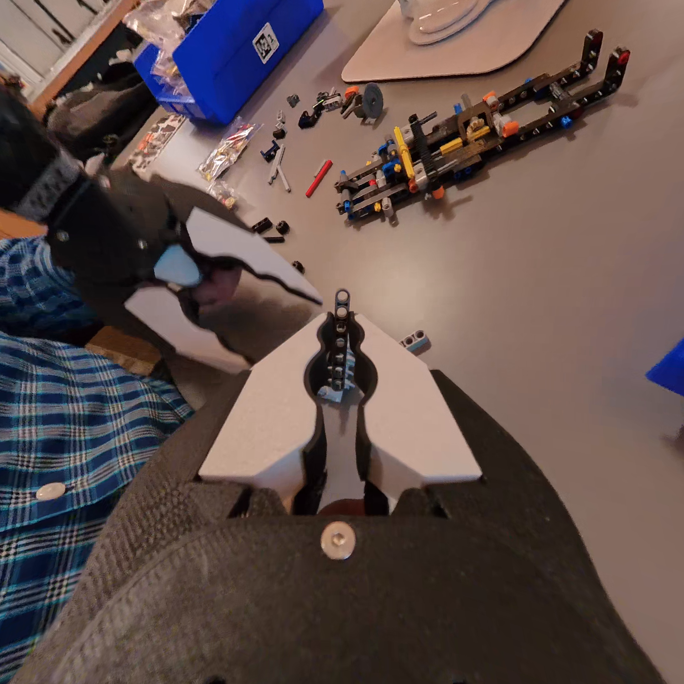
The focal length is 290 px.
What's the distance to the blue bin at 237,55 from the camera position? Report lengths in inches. Around 17.2 inches.
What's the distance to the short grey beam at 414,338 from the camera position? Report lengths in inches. Around 7.4 inches.
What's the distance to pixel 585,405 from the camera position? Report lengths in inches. Around 5.6 inches.
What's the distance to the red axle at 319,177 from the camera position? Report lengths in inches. Around 12.0 inches.
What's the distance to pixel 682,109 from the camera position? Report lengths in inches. Around 6.8 inches.
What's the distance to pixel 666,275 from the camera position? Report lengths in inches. Around 5.8 inches.
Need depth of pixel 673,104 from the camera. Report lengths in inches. Around 7.0 inches.
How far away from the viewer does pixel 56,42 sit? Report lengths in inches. Around 162.9 inches.
